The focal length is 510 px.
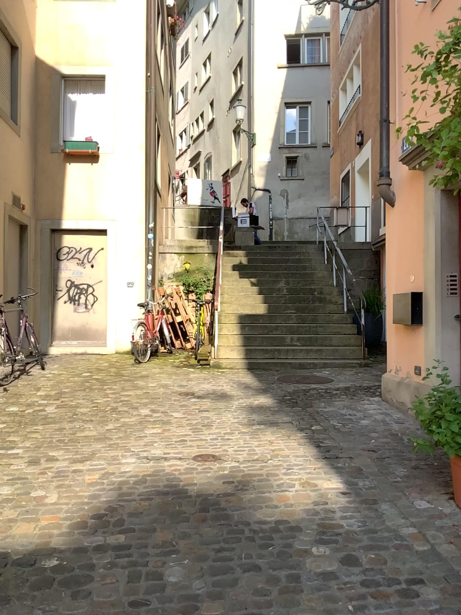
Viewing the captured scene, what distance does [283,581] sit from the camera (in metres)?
2.13

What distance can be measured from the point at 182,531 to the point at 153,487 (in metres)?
0.59

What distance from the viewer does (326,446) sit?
3.76 metres

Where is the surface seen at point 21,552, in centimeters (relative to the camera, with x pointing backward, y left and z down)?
(-241, 99, 116)

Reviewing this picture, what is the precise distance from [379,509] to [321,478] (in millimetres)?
490

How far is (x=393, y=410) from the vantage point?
4.66 meters

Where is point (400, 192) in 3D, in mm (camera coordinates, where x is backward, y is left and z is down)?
(-4680, -1549, -1037)

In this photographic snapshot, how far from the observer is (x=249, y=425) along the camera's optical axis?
14.2 feet

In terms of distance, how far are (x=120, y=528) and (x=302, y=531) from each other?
3.02ft

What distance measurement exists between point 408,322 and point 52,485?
3.24m

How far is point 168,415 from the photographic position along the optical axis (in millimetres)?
4660

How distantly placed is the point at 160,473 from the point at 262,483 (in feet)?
2.20

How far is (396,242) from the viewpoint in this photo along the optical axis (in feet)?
16.0

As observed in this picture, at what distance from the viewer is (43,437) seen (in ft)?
13.4

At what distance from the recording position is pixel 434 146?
9.25 feet

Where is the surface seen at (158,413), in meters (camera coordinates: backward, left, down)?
(-4.75, 0.68, 1.00)

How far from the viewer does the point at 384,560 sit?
2.28 meters
